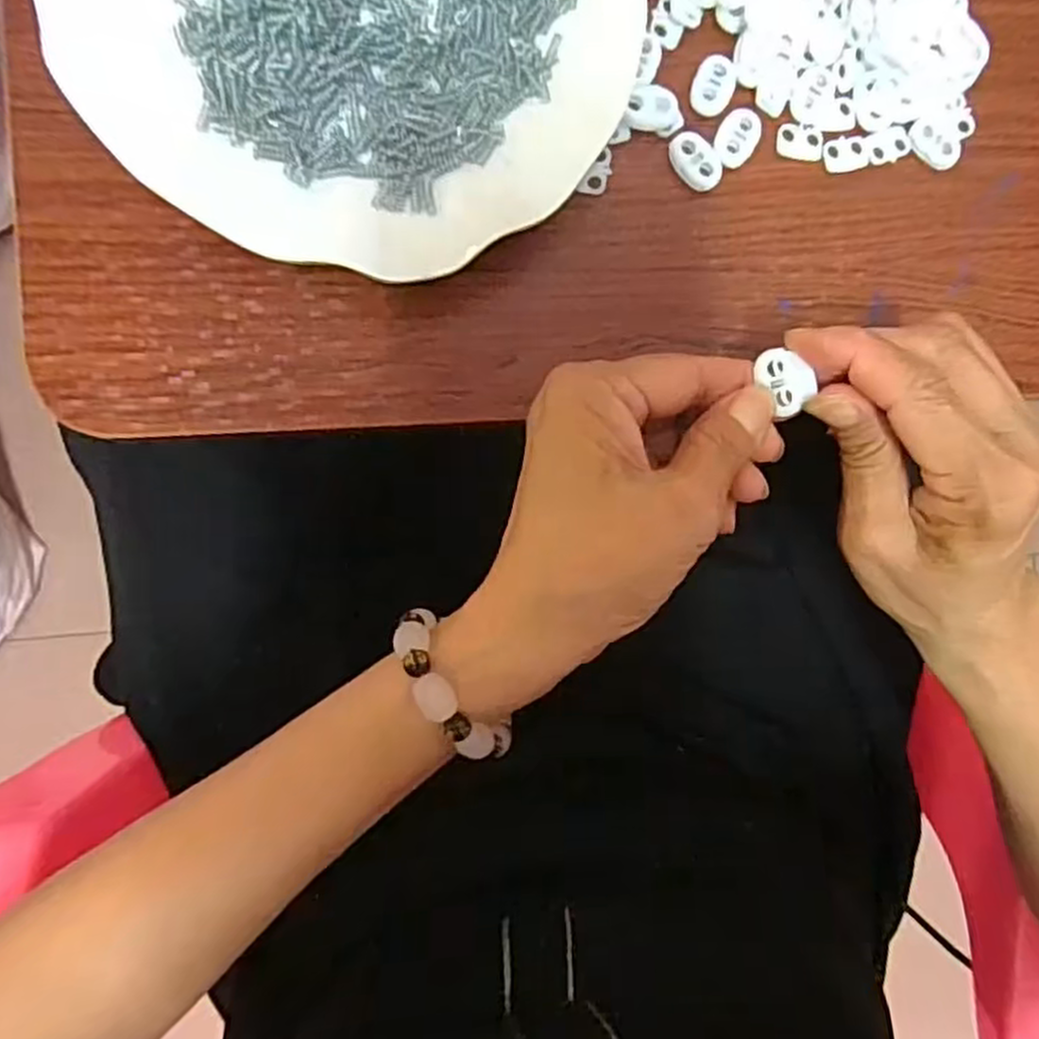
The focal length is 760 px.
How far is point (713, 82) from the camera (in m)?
0.284
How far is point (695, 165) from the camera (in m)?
0.283
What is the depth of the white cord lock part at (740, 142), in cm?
28.8
